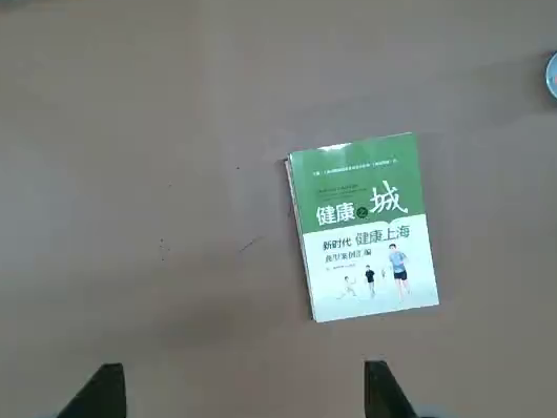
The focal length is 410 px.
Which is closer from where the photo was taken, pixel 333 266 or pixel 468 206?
pixel 333 266

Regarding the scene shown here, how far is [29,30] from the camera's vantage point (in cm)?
59.1

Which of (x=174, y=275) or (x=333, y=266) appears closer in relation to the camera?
(x=333, y=266)

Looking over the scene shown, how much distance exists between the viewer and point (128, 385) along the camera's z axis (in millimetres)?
601

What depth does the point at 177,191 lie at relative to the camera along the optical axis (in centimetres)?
60.0

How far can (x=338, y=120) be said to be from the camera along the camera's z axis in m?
0.602

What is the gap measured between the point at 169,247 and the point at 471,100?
1.626 ft

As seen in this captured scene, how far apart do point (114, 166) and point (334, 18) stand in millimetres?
389

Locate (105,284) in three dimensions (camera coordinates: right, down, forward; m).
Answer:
(-0.259, 0.113, 0.600)

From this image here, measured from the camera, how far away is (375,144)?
21.94 inches

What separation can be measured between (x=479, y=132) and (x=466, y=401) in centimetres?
40.7

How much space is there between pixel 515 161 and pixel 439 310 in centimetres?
24.9

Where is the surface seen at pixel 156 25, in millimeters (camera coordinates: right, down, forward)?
(-179, -267, 594)

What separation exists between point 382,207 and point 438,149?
0.134 m

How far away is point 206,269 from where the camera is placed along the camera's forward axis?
0.602 m

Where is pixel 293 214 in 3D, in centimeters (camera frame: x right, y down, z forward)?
(2.2, 0.9, 60.3)

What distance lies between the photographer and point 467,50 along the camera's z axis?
1.982 feet

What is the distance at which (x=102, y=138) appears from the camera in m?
0.596

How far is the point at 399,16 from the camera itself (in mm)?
601

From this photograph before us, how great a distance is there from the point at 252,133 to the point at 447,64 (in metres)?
0.302

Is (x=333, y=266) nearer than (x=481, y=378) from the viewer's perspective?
Yes
